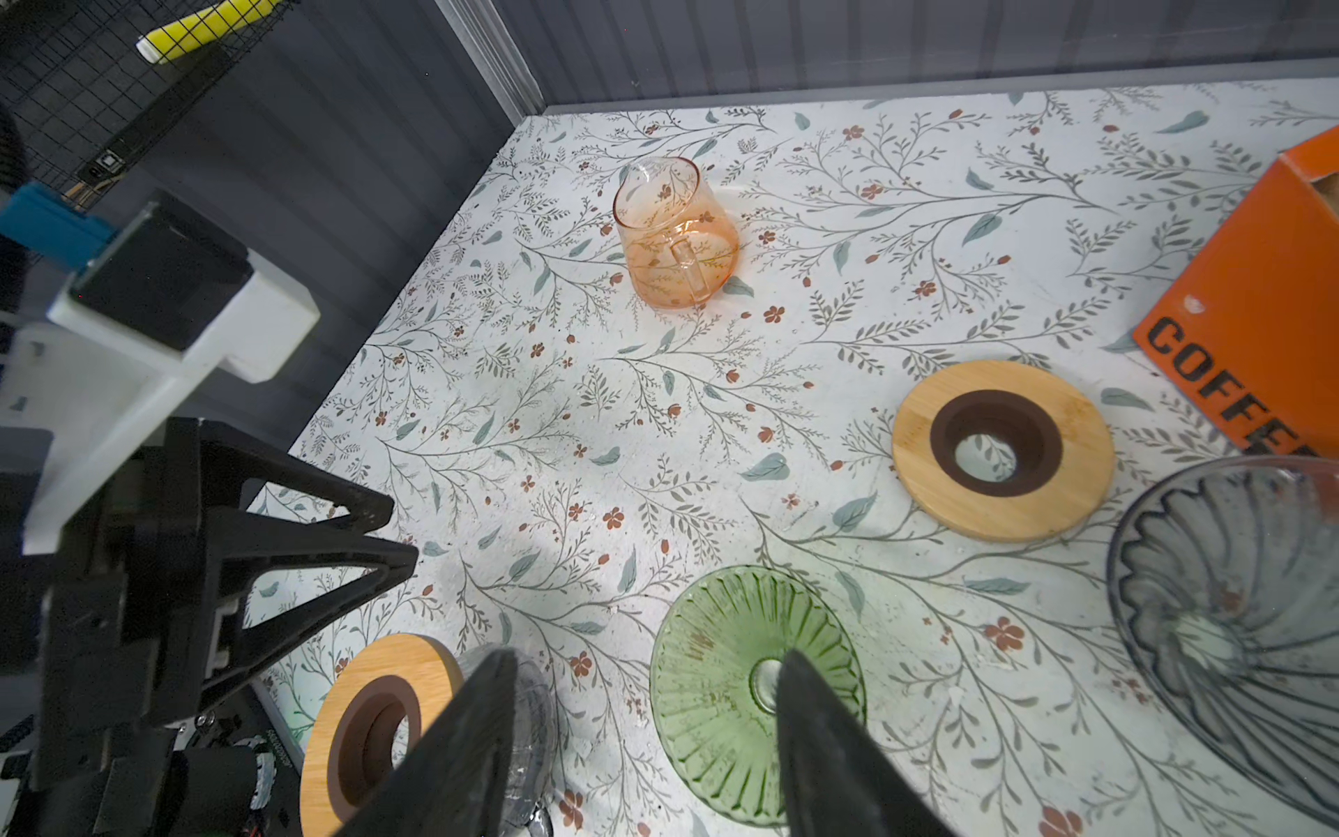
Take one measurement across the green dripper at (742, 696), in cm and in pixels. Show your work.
Actual size ≈ 9.6 cm
Edge pixels: (679, 776), (821, 600)
Size in the image = √((821 - 679)² + (776 - 600)²) = 226 px
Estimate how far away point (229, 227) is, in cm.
51.6
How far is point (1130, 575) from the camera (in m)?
0.177
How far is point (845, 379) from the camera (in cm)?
33.7
